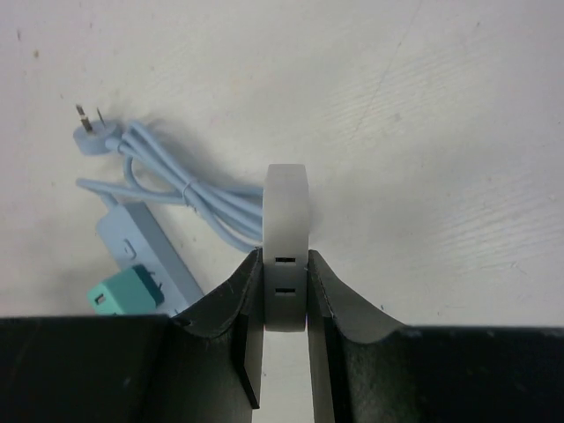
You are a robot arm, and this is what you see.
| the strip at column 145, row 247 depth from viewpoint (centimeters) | 30 |
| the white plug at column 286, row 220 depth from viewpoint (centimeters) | 12 |
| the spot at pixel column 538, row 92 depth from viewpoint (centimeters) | 22 |
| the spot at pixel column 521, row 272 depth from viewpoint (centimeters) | 24 |
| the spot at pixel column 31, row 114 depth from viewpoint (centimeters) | 35 |
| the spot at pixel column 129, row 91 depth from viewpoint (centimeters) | 31 |
